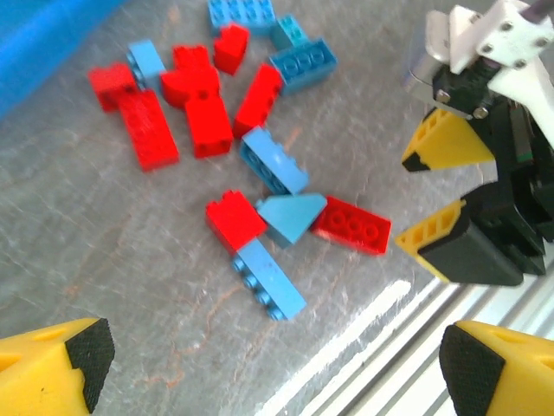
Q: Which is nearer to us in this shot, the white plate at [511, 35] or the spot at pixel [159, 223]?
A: white plate at [511, 35]
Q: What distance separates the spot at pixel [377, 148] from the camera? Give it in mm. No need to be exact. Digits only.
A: 345
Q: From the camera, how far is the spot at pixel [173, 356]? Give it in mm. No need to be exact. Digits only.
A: 256
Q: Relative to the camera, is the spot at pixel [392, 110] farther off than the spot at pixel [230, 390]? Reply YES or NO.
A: YES
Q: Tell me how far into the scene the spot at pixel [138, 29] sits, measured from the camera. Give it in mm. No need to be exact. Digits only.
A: 322
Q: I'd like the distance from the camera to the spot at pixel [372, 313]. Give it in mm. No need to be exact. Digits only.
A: 299
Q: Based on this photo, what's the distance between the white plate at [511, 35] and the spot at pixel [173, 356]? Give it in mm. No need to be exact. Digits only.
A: 273
